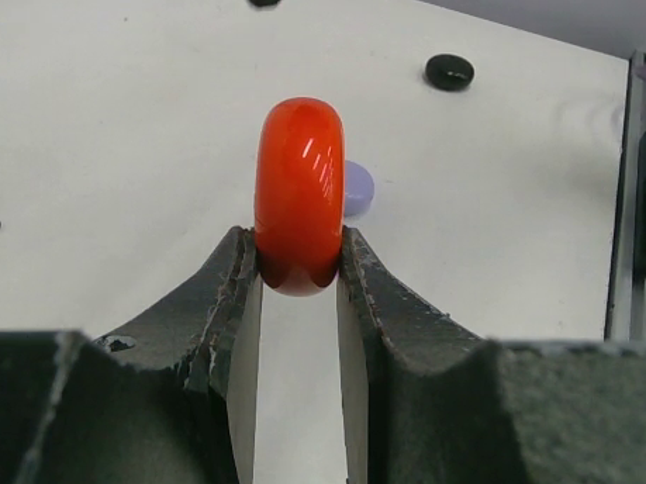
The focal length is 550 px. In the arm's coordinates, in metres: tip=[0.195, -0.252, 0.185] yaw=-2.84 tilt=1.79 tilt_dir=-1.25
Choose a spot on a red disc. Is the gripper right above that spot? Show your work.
Red disc: at (301, 144)
Going straight down, the gripper lands at: (300, 241)
Gap right in the image ≈ -0.003 m
Gap up in the image ≈ -0.005 m, after correcting for the viewing angle (in raw pixels, the point is above the landing spot)
Image right, in the arm's axes = (cos(yaw), sin(yaw)) = (cos(-2.84), sin(-2.84)) = (-0.955, -0.297)
Image up, in the arm's axes = (-sin(yaw), cos(yaw)) = (0.297, -0.955)
Move = gap right × image right + gap up × image up = -0.003 × (-0.955, -0.297) + (-0.005) × (0.297, -0.955) = (0.001, 0.006) m
Target = tip + move = (0.195, -0.252) + (0.001, 0.006) = (0.196, -0.246) m
Distance to move = √(0.001² + 0.006²) = 0.006 m
Lined up (within 0.02 m)? 0.006 < 0.02, so yes
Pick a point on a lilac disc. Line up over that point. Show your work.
Lilac disc: at (358, 179)
Going straight down, the gripper lands at: (300, 241)
Gap right in the image ≈ 0.051 m
Gap up in the image ≈ 0.209 m
Image right, in the arm's axes = (cos(yaw), sin(yaw)) = (cos(-2.84), sin(-2.84)) = (-0.955, -0.297)
Image up, in the arm's axes = (-sin(yaw), cos(yaw)) = (0.297, -0.955)
Move = gap right × image right + gap up × image up = 0.051 × (-0.955, -0.297) + 0.209 × (0.297, -0.955) = (0.013, -0.215) m
Target = tip + move = (0.195, -0.252) + (0.013, -0.215) = (0.208, -0.467) m
Distance to move = √(0.013² + (-0.215)²) = 0.215 m
Already lined up (within 0.02 m)? 0.215 ≥ 0.02, so no
